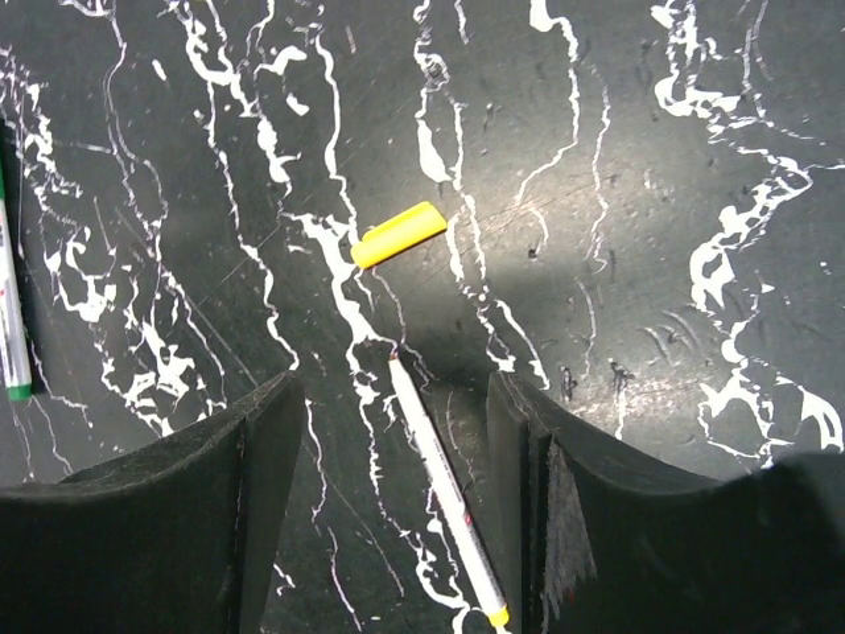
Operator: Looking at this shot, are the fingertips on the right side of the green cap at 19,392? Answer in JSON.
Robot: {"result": true}
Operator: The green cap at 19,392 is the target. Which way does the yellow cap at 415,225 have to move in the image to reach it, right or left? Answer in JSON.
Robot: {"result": "left"}
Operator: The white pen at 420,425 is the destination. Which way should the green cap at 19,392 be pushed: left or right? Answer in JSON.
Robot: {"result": "right"}
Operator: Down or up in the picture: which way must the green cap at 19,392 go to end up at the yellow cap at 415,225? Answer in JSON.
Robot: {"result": "up"}
